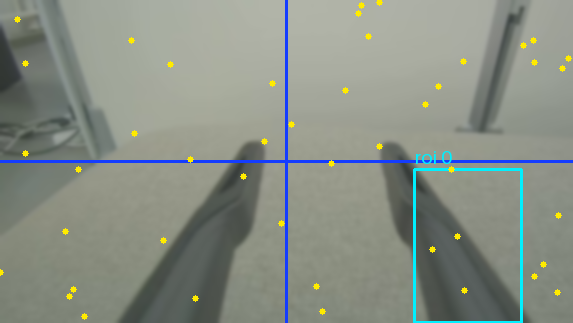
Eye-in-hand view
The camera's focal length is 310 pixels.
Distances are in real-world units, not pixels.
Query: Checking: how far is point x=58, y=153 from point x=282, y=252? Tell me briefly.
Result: The distance of point x=58, y=153 from point x=282, y=252 is about 49.1 inches.
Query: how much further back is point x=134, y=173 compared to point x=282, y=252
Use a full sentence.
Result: The difference in camera distance, point x=134, y=173 minus point x=282, y=252, is 5.3 inches.
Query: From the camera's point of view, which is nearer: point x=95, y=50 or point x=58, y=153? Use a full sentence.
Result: From the camera's viewpoint, the closer of point x=95, y=50 and point x=58, y=153 is point x=95, y=50.
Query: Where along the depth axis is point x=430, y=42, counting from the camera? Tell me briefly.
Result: The distance from the camera to point x=430, y=42 is 23.6 inches.
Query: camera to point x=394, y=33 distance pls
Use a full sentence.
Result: Relative to the camera, point x=394, y=33 sits at a depth of 23.9 inches.
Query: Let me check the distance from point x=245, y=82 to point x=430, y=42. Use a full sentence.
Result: The direct distance between point x=245, y=82 and point x=430, y=42 works out to 17.4 inches.
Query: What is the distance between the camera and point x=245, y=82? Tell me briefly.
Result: The z-distance from the camera to point x=245, y=82 is 30.1 inches.
